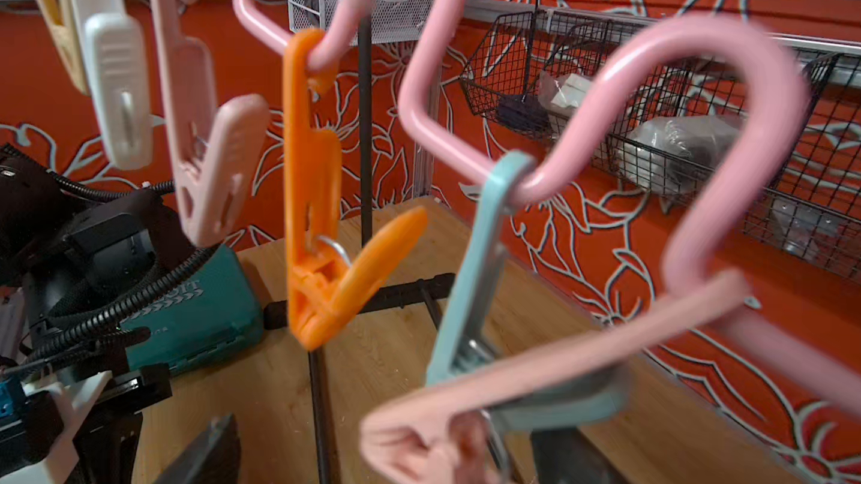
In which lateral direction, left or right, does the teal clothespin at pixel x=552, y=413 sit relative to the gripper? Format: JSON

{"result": "right"}

